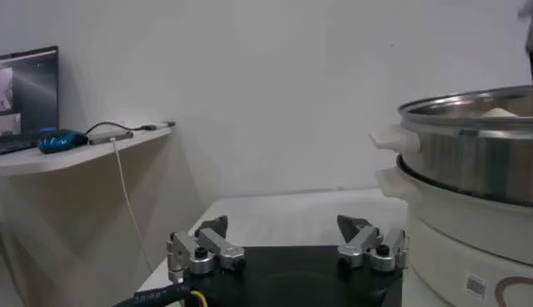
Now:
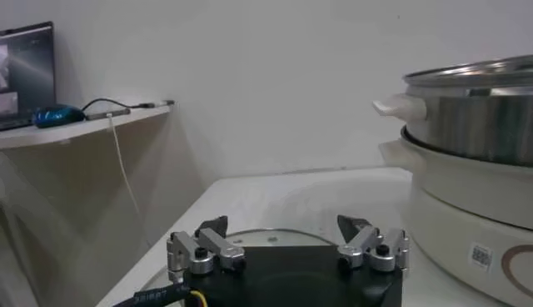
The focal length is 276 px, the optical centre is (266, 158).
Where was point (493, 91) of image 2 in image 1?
[481, 133]
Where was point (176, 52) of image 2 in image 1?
[177, 75]
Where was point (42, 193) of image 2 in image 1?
[40, 212]
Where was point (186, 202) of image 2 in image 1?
[186, 221]
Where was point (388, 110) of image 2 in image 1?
[383, 143]
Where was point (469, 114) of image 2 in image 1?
[460, 152]
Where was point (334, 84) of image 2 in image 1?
[331, 108]
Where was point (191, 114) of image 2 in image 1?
[191, 135]
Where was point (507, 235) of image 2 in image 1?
[500, 267]
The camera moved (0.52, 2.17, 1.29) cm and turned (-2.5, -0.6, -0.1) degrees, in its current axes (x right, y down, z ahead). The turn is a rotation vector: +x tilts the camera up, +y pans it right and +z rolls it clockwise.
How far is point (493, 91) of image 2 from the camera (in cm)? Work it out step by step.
In image 1: (481, 133)
Lens distortion: small
Without the rotation = (481, 133) rotated by (2.5, 0.6, 0.1) degrees = (487, 121)
Shift in y = 121 - 91 = 30 px
Pixels from centre = 121 - 158 = -37 px
Depth = (focal length · move down - pixels from centre · move ahead) / shift = (276 · 2.17 - (-37) · 1.29) / 30 = (598.92 - (-47.73)) / 30 = 646.65 / 30 = 21.6 cm
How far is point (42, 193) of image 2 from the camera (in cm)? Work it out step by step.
In image 1: (40, 212)
Lens distortion: small
Without the rotation = (40, 212) rotated by (2.5, 0.6, 0.1) degrees = (46, 199)
Shift in y = 199 - 193 = 6 px, too small to triangulate
Depth by eye ≈ 90.5 cm
